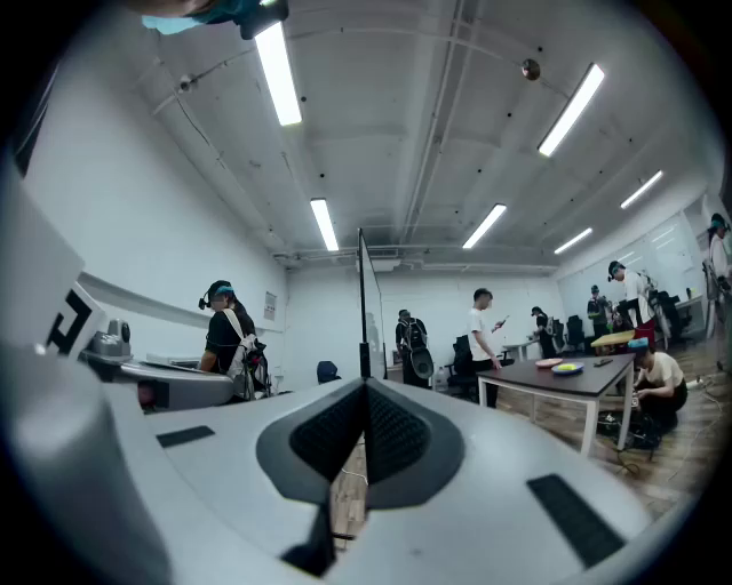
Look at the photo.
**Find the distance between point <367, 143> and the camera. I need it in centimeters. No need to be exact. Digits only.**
183

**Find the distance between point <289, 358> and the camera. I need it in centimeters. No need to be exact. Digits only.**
367

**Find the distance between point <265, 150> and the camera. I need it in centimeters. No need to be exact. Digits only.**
162

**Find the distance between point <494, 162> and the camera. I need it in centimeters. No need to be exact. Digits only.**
207

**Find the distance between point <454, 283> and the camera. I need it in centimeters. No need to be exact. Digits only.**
425

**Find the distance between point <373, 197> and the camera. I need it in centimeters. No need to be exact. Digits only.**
275

